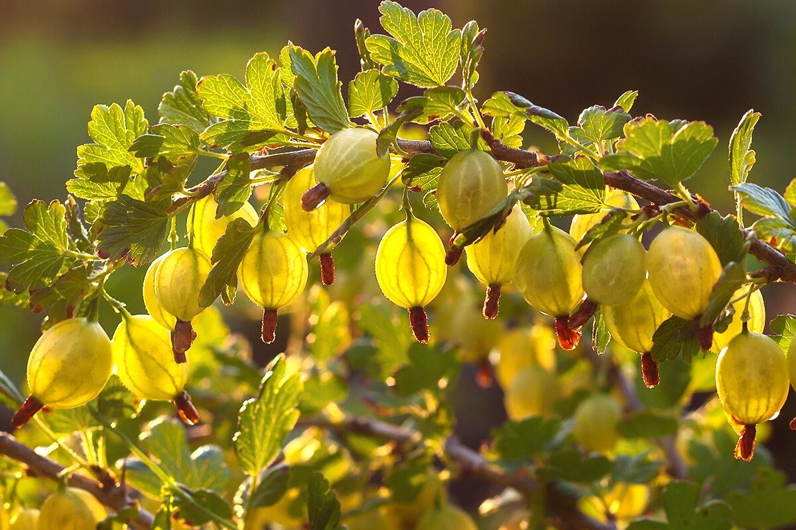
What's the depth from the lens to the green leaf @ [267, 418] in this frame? 34.3 centimetres or so.
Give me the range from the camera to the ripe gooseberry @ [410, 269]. Looks like 28.5 centimetres.
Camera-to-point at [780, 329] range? Roughly 28.9 centimetres from the viewpoint.
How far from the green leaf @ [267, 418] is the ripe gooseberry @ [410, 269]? Looks like 8.1 centimetres.
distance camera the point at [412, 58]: 28.0 centimetres.
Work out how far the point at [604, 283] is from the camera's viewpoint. It's about 25.7 centimetres away.
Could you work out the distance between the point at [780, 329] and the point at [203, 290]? Roughly 13.4 centimetres.
